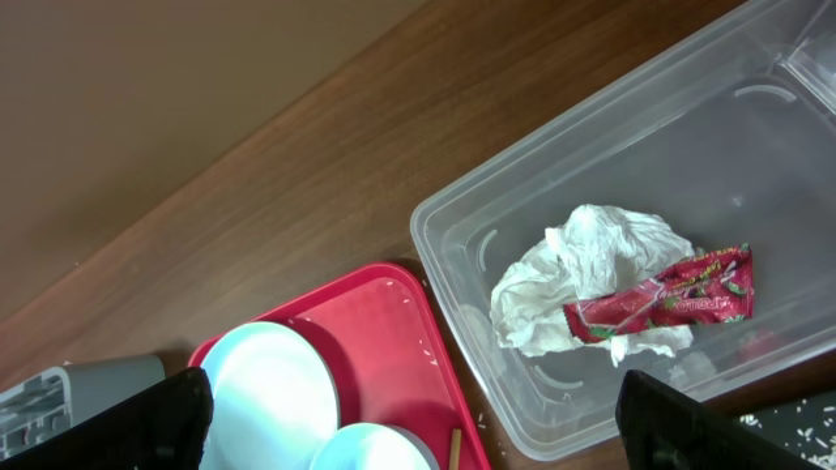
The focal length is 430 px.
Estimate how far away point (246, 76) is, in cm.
43.9
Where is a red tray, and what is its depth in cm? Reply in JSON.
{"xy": [363, 320], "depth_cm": 41.7}
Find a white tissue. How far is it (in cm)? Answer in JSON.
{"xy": [614, 246], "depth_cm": 31.9}
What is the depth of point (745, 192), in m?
0.322
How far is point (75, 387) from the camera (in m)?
0.411
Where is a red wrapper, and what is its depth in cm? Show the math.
Position in the image: (700, 293)
Edge pixels: (568, 325), (751, 280)
Apparent size = √((751 − 568)² + (325 − 280)²) = 188 px
Real size ≈ 13.2 cm
Depth = focal length × real size ÷ apparent size = 430 × 13.2 ÷ 188 = 30.2 cm
